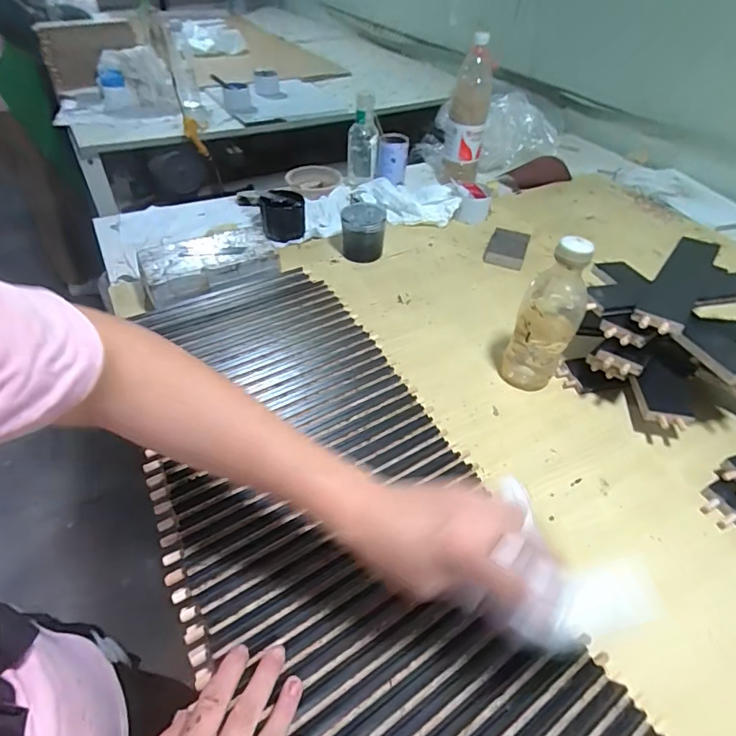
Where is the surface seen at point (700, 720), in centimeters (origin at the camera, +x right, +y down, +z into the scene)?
(27.5, 29.1, 38.2)

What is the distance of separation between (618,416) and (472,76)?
0.855 metres

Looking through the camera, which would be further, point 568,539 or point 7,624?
point 568,539

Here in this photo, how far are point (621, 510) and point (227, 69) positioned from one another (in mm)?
1837

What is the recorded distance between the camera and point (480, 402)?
627mm

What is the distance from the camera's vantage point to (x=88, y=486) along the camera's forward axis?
1396 millimetres

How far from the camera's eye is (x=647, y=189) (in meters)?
1.135

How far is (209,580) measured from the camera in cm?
40.1

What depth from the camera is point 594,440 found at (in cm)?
59.2

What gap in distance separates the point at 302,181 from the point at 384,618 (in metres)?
0.943

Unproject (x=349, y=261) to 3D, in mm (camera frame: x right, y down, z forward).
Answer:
(-34, -194, 848)

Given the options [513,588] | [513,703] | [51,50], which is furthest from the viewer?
[51,50]

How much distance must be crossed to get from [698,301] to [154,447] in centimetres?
67.5

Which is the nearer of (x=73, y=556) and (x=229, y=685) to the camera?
(x=229, y=685)

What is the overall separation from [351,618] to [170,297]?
517 millimetres

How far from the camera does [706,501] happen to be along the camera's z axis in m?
0.533

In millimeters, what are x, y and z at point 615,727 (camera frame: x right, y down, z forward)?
(182, 264, 340)

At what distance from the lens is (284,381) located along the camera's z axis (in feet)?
1.862

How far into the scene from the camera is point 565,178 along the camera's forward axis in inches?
45.57

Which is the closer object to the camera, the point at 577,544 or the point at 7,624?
the point at 7,624

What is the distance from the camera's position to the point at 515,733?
336mm

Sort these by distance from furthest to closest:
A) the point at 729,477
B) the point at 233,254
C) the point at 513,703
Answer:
1. the point at 233,254
2. the point at 729,477
3. the point at 513,703

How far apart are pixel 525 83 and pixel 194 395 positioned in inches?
71.72
